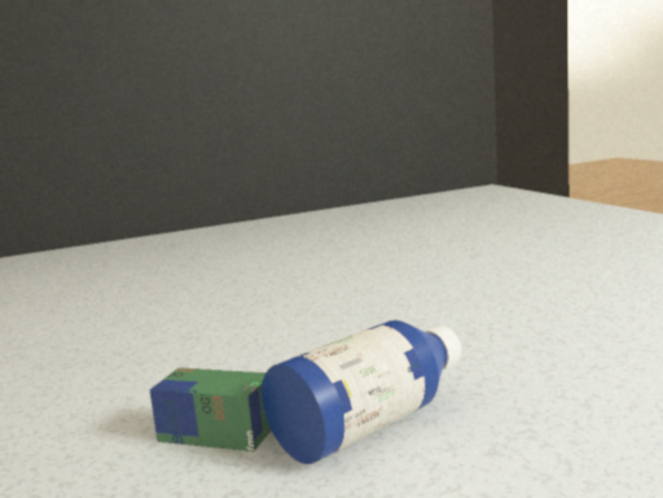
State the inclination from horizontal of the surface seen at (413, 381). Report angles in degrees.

83 degrees

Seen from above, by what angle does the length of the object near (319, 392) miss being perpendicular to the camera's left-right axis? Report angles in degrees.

51 degrees

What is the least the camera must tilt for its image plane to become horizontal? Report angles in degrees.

77 degrees

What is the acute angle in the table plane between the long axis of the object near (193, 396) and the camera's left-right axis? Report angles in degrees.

19 degrees

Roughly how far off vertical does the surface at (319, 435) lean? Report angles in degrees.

0 degrees

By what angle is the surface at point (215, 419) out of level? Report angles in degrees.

90 degrees

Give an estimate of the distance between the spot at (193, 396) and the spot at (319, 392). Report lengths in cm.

9.5 cm

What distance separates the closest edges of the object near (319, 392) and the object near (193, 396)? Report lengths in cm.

0.4 cm

